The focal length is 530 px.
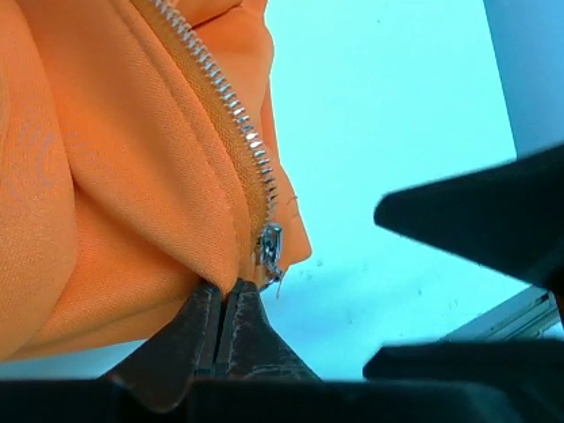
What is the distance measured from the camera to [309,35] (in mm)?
439

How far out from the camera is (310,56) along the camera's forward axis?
437 mm

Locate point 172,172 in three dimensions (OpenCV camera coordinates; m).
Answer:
(-0.029, -0.010, 0.139)

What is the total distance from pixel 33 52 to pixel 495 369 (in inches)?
5.99

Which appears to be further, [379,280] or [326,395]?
[379,280]

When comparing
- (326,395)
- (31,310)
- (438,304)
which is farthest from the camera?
(438,304)

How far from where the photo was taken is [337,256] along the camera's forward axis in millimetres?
429

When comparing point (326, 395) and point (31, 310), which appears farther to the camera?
point (31, 310)

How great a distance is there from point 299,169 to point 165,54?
277 mm

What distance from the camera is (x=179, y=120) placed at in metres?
0.14

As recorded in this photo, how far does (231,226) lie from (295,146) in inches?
11.15

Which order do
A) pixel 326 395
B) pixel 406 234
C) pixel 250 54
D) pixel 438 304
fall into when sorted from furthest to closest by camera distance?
pixel 438 304
pixel 250 54
pixel 406 234
pixel 326 395

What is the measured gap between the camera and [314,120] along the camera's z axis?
43.1 cm

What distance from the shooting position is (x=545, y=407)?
126 mm

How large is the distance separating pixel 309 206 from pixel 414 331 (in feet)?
0.53

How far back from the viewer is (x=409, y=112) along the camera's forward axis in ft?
1.68

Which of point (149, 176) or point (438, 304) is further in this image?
point (438, 304)

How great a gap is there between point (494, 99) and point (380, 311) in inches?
11.95

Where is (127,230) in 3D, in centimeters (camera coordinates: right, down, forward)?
(-4.4, 0.5, 14.8)

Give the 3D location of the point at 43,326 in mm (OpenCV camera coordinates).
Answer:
(-65, 31, 140)

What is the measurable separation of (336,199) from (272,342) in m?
0.34

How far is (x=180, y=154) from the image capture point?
0.451 ft

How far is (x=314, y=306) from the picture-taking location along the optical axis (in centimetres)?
40.9
